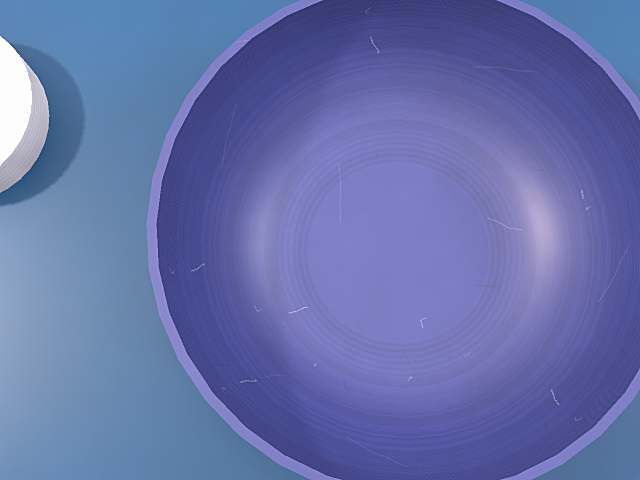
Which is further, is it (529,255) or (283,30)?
(529,255)

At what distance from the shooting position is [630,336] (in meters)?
0.250

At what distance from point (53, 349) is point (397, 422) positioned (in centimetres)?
12.4

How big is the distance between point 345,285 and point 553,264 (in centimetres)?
7.3

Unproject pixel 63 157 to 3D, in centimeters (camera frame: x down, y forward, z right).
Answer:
(-3.1, 29.9, -9.5)

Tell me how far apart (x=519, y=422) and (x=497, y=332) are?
0.037 meters

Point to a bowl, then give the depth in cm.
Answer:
(405, 239), 29.0 cm

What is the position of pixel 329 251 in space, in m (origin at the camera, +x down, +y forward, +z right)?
(0.004, 0.289, 0.003)

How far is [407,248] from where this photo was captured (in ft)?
0.949

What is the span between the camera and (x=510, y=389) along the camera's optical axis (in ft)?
0.879

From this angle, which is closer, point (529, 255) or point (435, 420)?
point (435, 420)

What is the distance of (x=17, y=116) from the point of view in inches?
11.10

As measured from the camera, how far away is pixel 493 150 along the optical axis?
11.48 inches

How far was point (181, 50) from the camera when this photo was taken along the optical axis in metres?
0.307

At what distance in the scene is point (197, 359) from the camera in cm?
24.1

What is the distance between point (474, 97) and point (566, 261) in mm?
66

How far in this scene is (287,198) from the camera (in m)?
0.291

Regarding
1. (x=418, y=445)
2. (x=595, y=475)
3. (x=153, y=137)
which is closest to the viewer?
(x=418, y=445)
